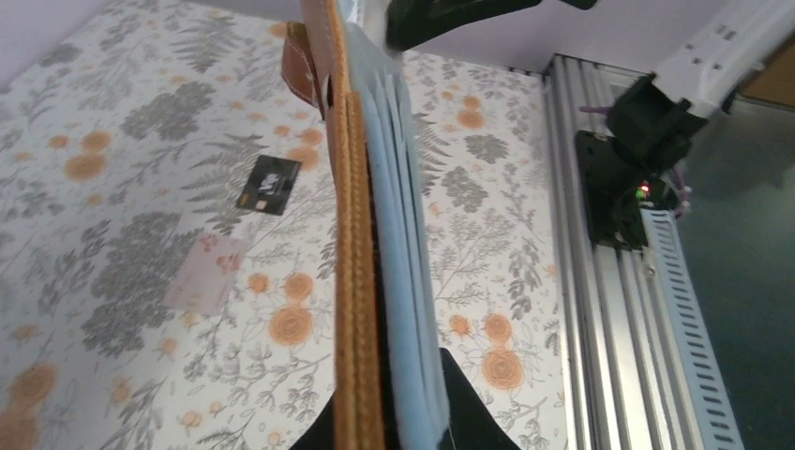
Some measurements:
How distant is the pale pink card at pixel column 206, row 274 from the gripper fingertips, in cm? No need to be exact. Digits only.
36

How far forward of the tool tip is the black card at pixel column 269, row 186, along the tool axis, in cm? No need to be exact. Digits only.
37

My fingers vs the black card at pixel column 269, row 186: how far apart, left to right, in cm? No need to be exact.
left by 16

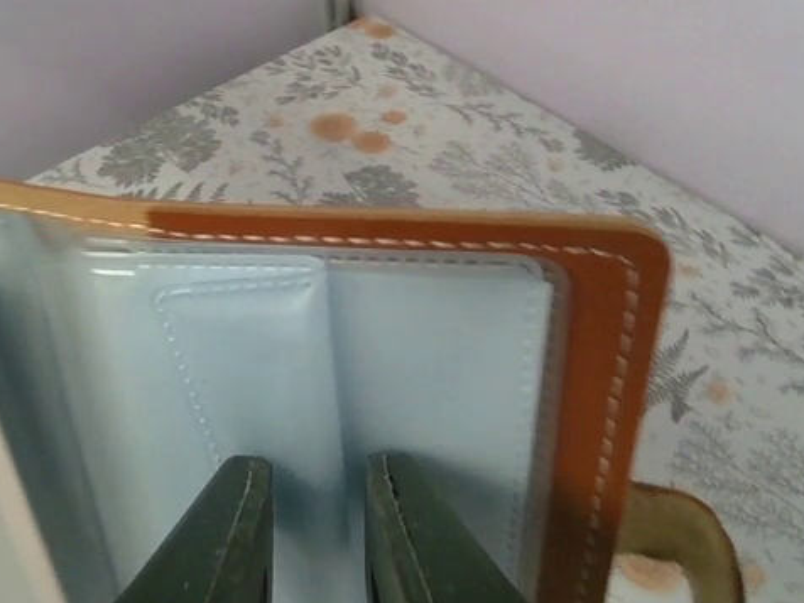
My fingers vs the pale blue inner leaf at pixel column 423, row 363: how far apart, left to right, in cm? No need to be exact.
right by 1

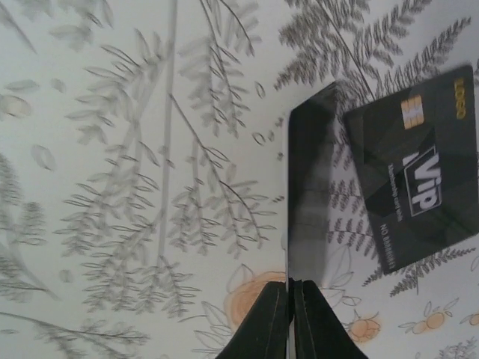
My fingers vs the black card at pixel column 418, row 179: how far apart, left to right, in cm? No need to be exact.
right by 5

